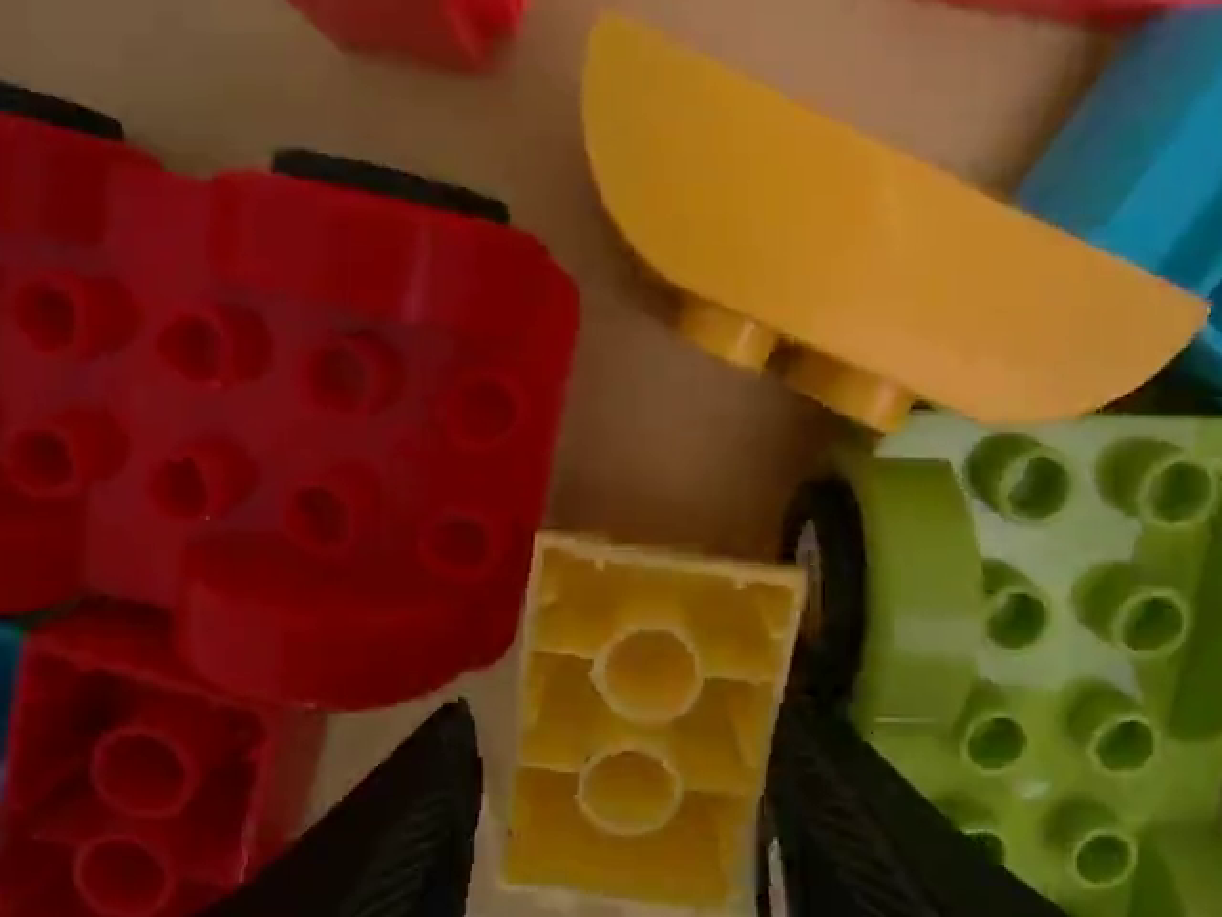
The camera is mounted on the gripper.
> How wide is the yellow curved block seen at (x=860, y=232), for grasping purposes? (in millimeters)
26
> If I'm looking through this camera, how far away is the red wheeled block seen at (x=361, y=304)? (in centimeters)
7.7
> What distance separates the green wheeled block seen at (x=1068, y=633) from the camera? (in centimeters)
9.0
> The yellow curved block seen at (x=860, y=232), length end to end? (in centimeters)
5.9
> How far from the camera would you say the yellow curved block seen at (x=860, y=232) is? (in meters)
0.072
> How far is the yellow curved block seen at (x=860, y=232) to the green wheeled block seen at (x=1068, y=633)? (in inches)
2.2
